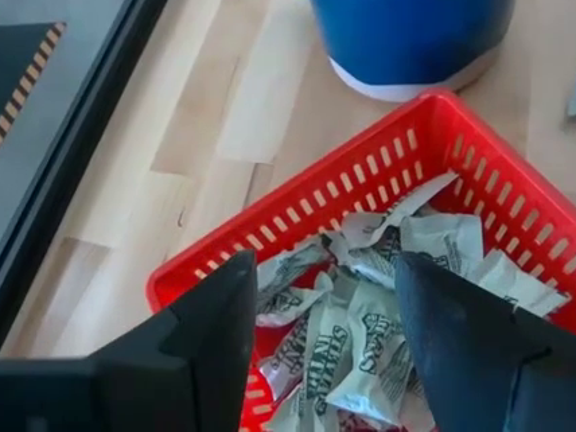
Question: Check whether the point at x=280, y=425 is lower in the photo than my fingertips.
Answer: Yes

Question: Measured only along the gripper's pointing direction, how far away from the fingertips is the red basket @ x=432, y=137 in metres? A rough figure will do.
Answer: Approximately 0.10 m

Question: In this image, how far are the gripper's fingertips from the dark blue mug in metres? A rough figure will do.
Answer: Approximately 0.13 m

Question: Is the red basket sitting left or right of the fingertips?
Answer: Right

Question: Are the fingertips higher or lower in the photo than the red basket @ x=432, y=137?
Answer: Lower

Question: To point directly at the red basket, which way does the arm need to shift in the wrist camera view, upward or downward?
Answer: Up

